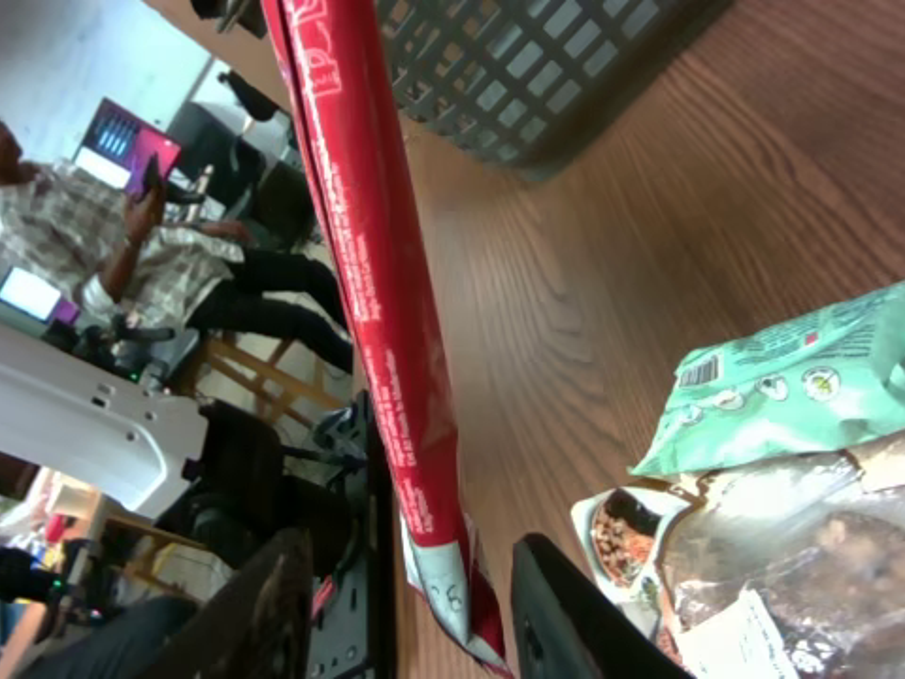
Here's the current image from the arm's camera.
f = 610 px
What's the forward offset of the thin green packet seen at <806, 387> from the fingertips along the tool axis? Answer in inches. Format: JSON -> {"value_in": 4.6}
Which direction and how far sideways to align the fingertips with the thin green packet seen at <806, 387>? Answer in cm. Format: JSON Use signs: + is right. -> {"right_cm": 13.7}
